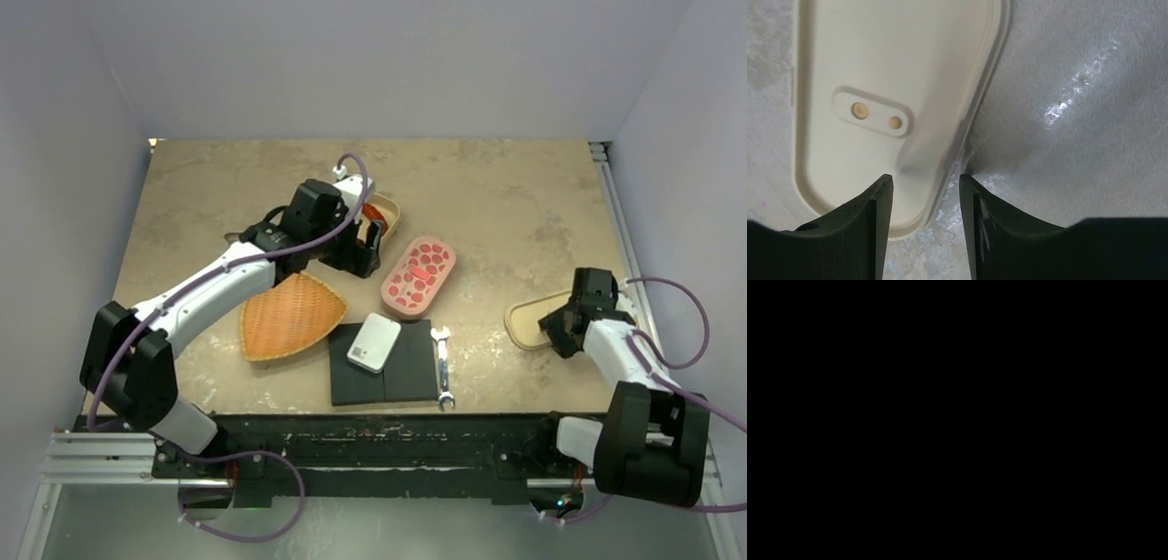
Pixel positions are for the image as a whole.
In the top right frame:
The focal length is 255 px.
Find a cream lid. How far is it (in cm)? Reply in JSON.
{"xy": [853, 58], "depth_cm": 13.5}
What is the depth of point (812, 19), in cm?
13.6
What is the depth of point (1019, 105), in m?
0.13
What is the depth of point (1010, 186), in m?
0.15
